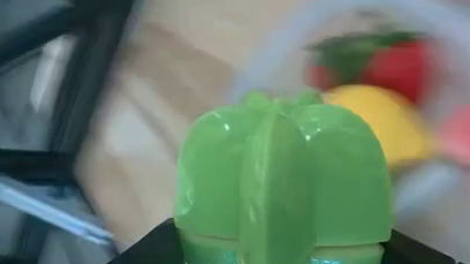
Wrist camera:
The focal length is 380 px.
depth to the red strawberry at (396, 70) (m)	0.182
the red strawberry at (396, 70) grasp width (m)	0.031
